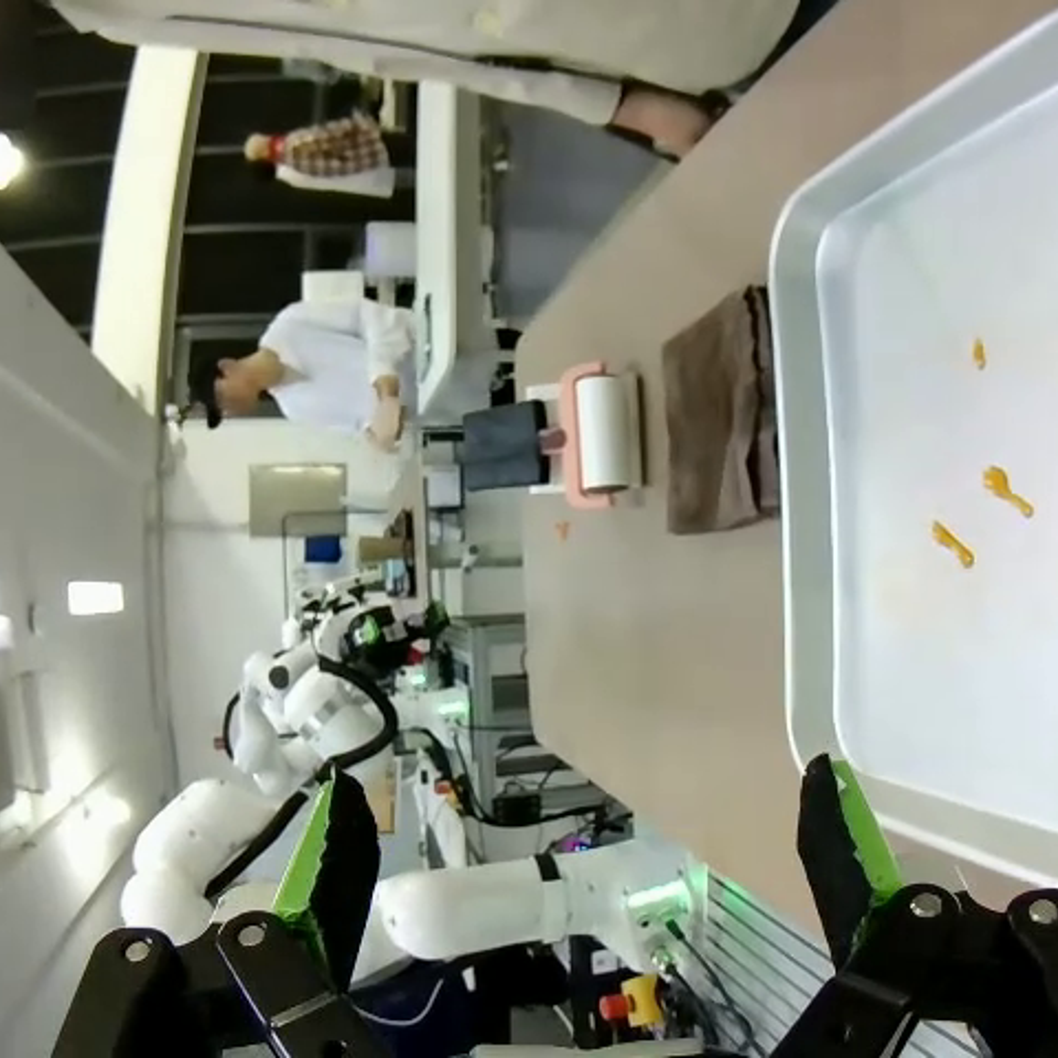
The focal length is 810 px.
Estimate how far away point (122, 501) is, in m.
4.83
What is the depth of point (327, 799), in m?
0.13
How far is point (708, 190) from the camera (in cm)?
59.2
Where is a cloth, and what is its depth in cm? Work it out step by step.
Location: (721, 424)
Opposite edges: (717, 306), (724, 530)
Span in the image = sqrt((724 - 717)^2 + (530 - 306)^2) = 224 px
True span: about 16.7 cm
Depth = focal length * true span / span in the image = 810 * 16.7 / 224 = 60.4 cm
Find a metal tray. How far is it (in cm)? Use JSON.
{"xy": [1041, 706], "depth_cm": 30.6}
